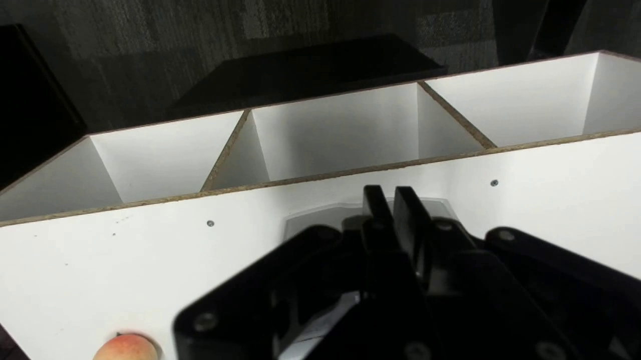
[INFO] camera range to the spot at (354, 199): 38.3 centimeters
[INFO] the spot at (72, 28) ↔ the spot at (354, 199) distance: 108.6 centimeters
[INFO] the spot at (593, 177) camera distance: 37.4 centimeters
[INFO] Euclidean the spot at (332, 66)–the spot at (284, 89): 16.3 centimeters
